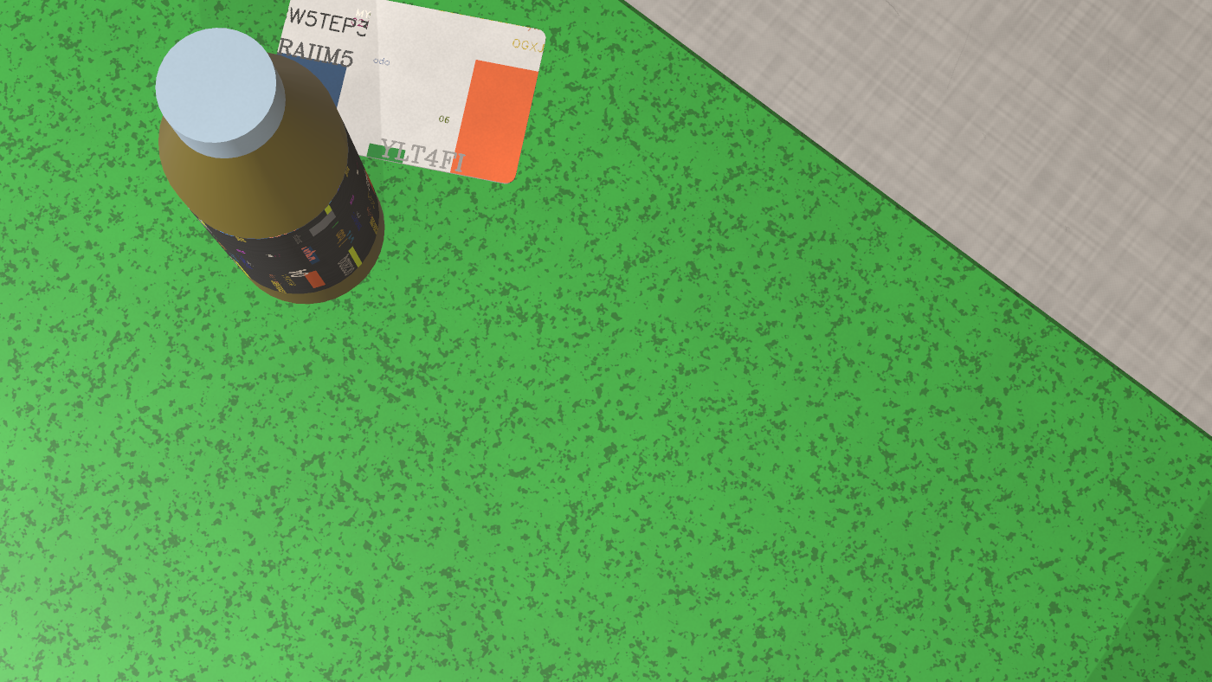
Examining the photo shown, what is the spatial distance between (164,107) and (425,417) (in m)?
0.158

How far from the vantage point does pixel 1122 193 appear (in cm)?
127.1

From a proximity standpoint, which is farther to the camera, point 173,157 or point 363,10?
point 363,10

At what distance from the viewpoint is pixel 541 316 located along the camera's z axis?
57.6 cm

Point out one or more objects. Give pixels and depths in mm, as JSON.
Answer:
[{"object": "card", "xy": [422, 81], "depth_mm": 591}]

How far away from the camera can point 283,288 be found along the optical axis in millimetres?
556

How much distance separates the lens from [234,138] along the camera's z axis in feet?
1.453

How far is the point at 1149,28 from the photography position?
129.5cm

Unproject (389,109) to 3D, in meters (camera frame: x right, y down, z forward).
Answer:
(-0.071, -0.076, 0.589)

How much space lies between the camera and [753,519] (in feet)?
1.846

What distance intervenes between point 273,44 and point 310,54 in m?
0.013

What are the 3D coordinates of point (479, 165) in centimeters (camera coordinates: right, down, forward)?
(-4.1, -5.7, 58.5)

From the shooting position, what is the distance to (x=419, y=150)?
58.6 centimetres

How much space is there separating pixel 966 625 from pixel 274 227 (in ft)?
0.800

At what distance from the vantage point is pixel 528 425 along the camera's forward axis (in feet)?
1.866

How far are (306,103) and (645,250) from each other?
14.5 cm

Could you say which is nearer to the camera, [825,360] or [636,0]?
[825,360]

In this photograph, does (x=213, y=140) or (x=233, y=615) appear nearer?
(x=213, y=140)
